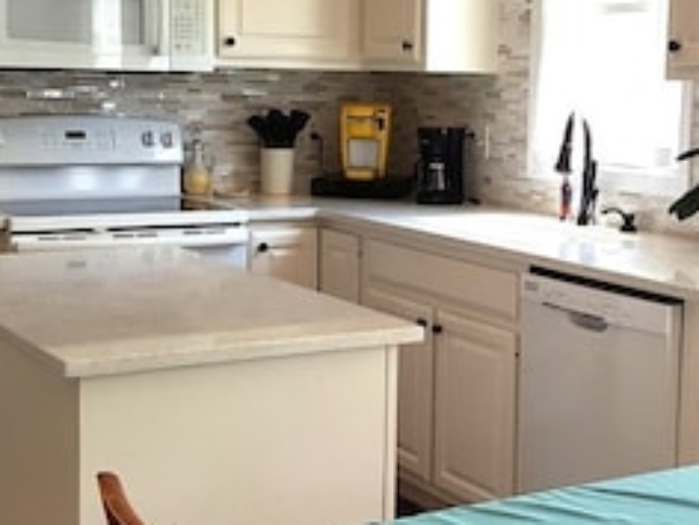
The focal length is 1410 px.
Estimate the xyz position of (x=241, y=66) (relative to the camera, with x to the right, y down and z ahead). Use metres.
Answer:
(-0.37, -0.68, 4.96)

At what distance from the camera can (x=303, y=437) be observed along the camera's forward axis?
255 cm

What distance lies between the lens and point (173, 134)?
5.08 meters

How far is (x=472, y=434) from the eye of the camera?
3.99 m

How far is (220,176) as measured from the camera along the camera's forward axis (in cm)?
525

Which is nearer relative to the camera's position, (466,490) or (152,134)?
(466,490)

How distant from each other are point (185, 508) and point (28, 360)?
38 centimetres

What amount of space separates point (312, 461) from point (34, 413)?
489mm

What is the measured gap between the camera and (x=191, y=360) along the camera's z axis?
2.38 m

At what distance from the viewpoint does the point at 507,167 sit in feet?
15.7

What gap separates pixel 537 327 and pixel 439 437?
653 mm

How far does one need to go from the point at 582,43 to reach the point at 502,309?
112 centimetres

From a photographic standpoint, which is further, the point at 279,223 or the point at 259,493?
the point at 279,223

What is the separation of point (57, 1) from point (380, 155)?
4.21ft

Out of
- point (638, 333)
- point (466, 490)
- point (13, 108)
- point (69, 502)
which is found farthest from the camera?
point (13, 108)

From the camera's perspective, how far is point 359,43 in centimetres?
505

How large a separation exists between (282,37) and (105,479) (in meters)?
3.51

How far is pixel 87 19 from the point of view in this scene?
15.1ft

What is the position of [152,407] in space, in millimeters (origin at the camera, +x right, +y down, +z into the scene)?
(-323, 239, 2400)

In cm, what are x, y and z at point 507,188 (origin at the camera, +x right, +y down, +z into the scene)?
(54, -25, 480)

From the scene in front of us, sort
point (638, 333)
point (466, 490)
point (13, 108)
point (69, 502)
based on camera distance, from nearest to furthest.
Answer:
1. point (69, 502)
2. point (638, 333)
3. point (466, 490)
4. point (13, 108)

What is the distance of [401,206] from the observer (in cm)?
486
